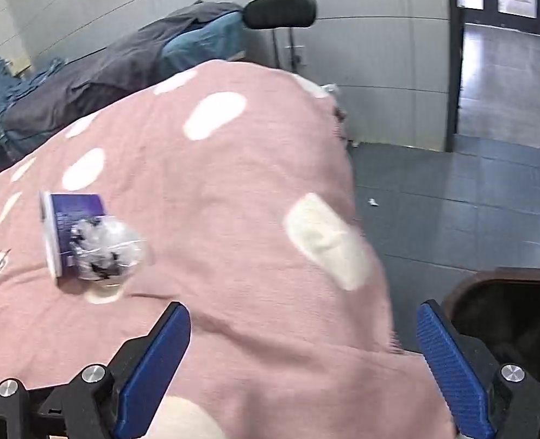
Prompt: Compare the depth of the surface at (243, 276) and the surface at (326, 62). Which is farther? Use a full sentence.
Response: Between the surface at (243, 276) and the surface at (326, 62), the more distant from the lens is the surface at (326, 62).

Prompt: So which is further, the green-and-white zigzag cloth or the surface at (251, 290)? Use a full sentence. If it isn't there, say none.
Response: none

